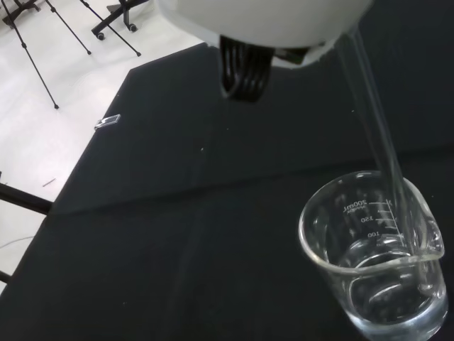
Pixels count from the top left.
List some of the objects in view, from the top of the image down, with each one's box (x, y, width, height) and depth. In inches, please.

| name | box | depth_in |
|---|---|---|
| clear glass beaker | [299, 171, 149, 170] | 11.2 |
| black office chair | [0, 183, 52, 100] | 23.0 |

